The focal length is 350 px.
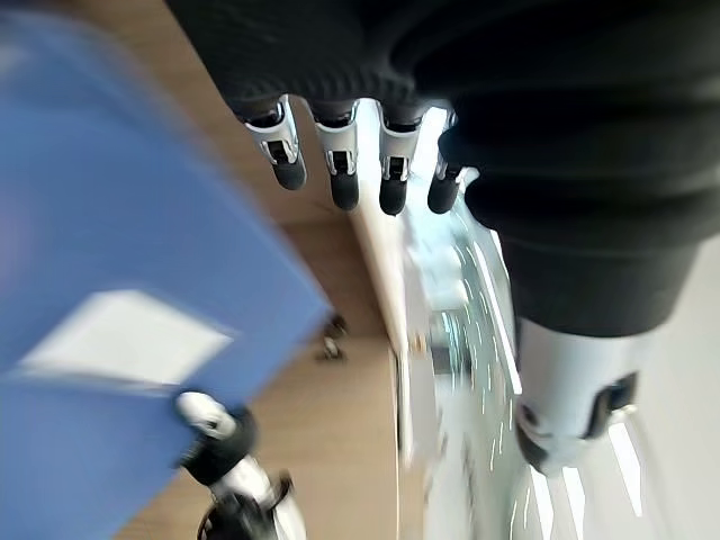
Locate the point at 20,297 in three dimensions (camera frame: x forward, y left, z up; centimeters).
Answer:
(13.8, 13.7, -0.2)

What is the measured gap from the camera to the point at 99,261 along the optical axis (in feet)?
0.52

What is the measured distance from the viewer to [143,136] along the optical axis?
5.62 inches

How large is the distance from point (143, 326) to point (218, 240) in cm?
6.2

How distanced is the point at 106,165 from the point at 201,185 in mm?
41

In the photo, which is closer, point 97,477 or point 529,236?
point 529,236

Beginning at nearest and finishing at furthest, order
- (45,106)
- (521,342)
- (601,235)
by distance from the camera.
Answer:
(601,235)
(521,342)
(45,106)

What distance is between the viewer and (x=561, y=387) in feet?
0.24

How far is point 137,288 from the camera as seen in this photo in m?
0.18

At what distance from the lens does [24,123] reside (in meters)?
0.11

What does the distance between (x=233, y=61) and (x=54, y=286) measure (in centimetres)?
13.8

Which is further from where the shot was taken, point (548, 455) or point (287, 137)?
point (287, 137)

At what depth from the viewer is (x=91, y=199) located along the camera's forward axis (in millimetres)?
140

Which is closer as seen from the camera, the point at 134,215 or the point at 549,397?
the point at 549,397

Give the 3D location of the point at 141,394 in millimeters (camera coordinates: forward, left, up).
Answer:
(210, 135, -61)

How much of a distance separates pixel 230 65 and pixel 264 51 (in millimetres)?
10

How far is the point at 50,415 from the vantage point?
17.3 cm

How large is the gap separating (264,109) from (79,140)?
82 mm

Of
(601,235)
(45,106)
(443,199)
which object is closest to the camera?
(601,235)

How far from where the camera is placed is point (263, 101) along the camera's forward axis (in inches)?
3.34

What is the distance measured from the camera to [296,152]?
0.15 m

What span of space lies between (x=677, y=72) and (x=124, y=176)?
0.17 m

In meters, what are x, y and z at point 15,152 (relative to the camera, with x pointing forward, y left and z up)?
(0.116, 0.118, 0.047)
